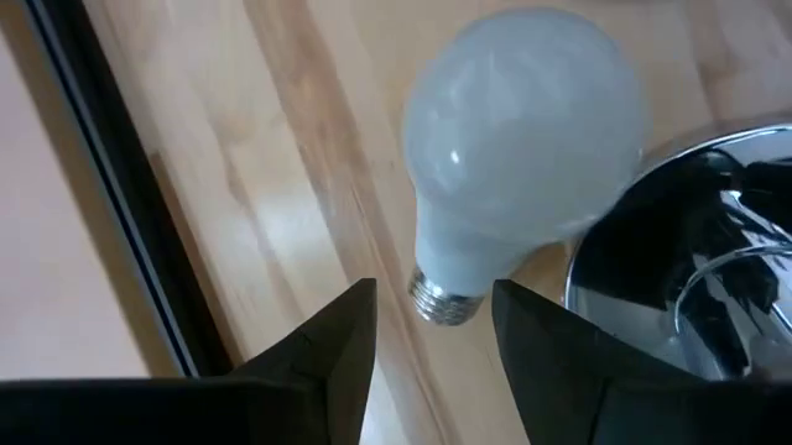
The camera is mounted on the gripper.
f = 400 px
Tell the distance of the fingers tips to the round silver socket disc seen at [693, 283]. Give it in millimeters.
Around 72 mm, I'd say.
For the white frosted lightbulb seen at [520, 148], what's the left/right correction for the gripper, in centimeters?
1.7 cm right, roughly.
